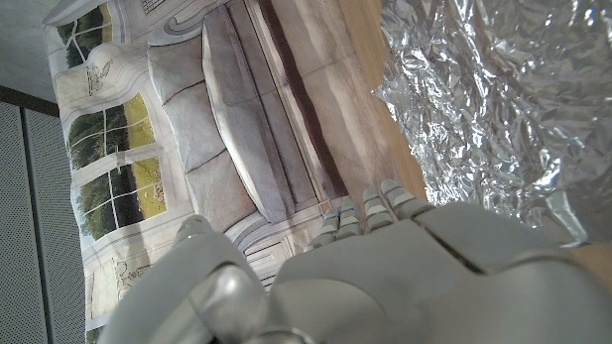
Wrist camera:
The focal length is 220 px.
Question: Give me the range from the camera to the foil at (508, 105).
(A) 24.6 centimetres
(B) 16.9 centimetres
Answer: B

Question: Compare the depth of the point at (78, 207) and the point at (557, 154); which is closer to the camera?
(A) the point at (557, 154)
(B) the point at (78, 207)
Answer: A

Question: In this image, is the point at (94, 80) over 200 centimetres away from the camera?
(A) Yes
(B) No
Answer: B

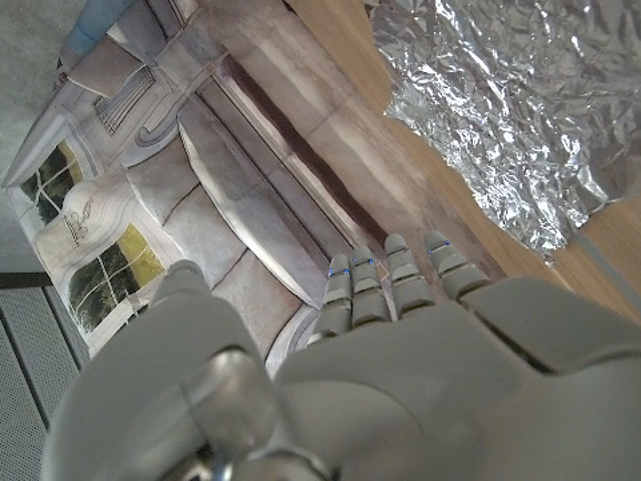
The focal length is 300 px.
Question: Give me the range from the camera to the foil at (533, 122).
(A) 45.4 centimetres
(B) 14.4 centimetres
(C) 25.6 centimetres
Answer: C

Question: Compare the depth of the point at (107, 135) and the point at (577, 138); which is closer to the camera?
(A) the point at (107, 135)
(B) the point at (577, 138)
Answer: B

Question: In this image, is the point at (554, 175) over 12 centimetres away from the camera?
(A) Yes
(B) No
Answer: A

